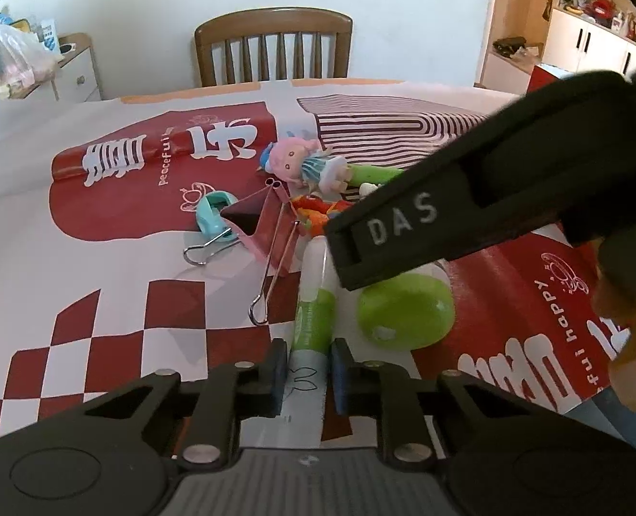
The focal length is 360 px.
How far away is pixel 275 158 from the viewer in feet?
0.840

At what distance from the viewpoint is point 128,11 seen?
74.4 centimetres

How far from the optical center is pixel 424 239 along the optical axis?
7.1 centimetres

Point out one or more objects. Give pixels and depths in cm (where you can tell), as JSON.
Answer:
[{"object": "green lid", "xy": [404, 316], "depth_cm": 15.5}, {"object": "green label", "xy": [312, 316], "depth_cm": 15.4}, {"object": "printed tablecloth", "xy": [70, 248], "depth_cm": 21.4}, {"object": "teal gadget", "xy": [213, 215]}]

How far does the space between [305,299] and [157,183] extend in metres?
0.177

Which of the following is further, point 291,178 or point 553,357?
point 291,178

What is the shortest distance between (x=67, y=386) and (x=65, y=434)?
12.2 cm

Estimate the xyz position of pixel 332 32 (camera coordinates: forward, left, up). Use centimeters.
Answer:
(91.3, -4.7, 66.7)

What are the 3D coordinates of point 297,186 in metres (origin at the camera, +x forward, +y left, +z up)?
(0.261, 0.015, 0.053)

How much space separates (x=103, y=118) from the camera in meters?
0.366

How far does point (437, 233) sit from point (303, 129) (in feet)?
0.887

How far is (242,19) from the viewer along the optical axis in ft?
2.696

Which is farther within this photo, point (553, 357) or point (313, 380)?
point (553, 357)

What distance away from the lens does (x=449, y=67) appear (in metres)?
1.113

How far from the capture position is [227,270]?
206 millimetres

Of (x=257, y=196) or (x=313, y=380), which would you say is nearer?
(x=313, y=380)

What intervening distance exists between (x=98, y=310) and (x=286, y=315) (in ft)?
0.361

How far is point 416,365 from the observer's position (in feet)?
0.560
